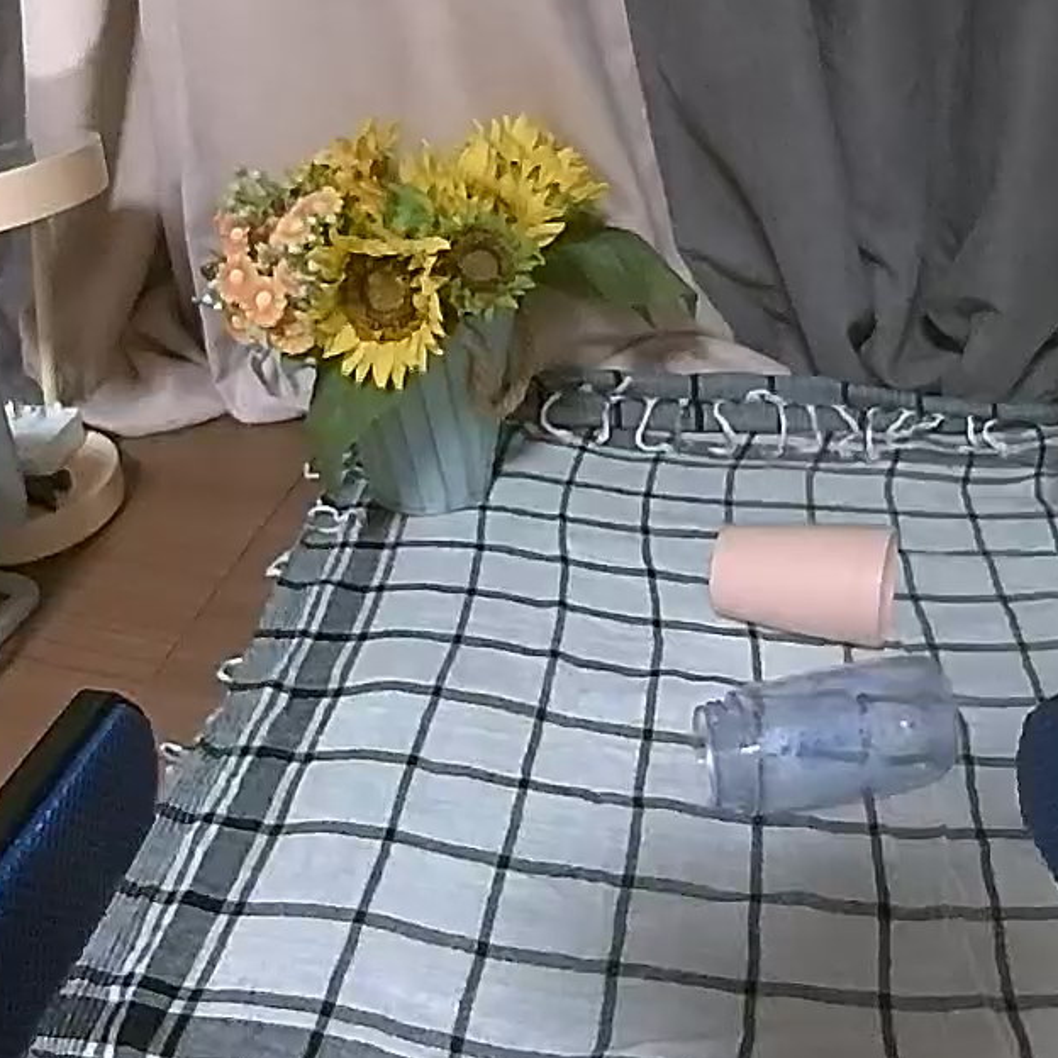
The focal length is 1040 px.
(1) Suppose a robot drags the pink cup near (792,579) a little to the left. Relative to the image, is that away from the centre or toward the centre?
Solution: Toward the centre
(2) If a laser pointer held at the pink cup near (792,579) put its dot on the blue vase near (426,455), in which direction across the image was it shining, left or right?
Solution: Left
